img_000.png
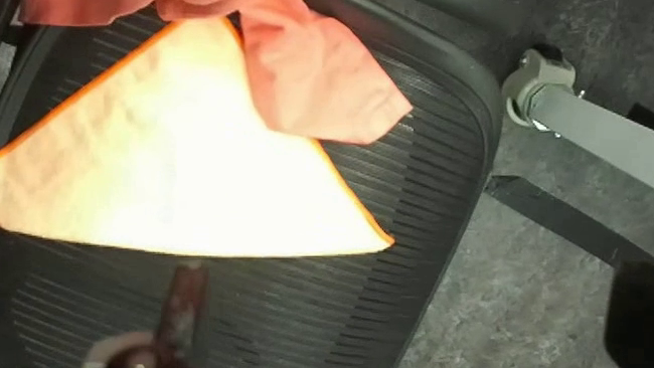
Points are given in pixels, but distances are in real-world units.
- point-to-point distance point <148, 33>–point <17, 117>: 13.6 cm.
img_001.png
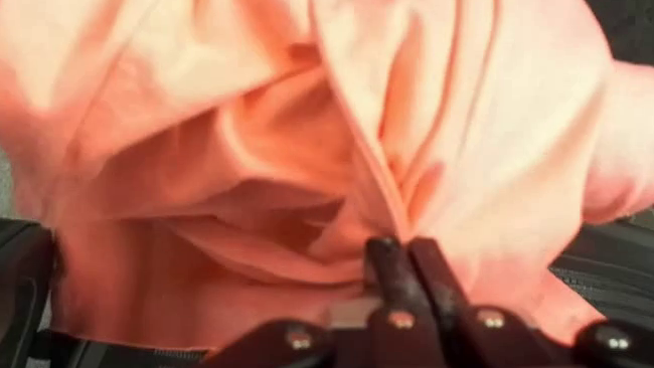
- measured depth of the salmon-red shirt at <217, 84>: 16.3 cm.
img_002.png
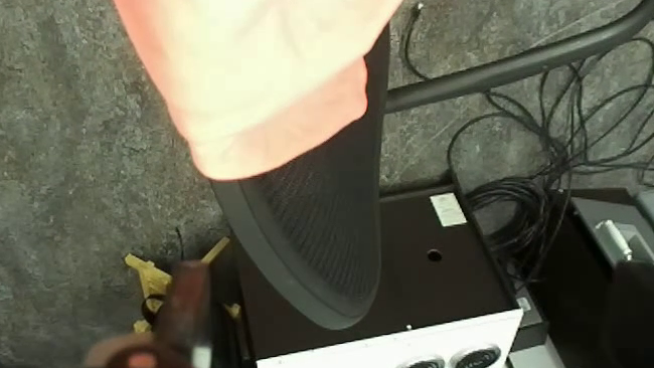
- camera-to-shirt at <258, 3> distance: 32.4 cm.
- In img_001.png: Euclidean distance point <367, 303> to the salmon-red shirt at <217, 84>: 5.8 cm.
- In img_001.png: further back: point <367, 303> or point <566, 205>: Point <566, 205>.
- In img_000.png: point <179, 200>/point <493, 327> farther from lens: Point <493, 327>.
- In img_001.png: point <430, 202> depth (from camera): 16.7 cm.
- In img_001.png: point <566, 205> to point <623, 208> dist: 4.1 cm.
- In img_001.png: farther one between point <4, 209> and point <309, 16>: Point <4, 209>.
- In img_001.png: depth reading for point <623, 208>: 21.4 cm.
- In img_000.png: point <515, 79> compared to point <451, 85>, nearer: Point <451, 85>.
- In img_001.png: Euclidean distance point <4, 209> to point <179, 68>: 79.1 cm.
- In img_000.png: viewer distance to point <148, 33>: 60.1 cm.
